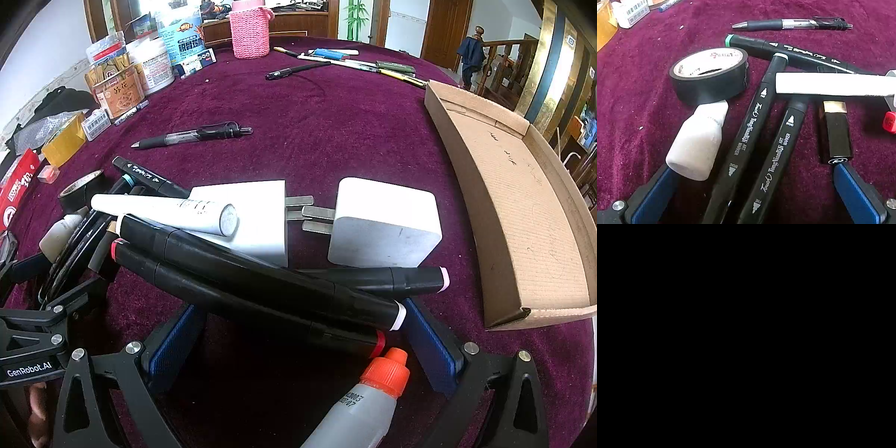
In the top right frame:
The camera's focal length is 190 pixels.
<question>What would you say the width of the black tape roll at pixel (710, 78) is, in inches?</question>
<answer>2 inches.</answer>
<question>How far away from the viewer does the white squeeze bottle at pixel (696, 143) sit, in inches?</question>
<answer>4 inches.</answer>
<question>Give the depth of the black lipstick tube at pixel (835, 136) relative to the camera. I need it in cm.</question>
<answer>10 centimeters.</answer>
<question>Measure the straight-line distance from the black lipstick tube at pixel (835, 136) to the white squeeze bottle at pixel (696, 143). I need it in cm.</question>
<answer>8 centimeters.</answer>
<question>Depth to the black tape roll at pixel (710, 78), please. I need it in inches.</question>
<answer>4 inches.</answer>
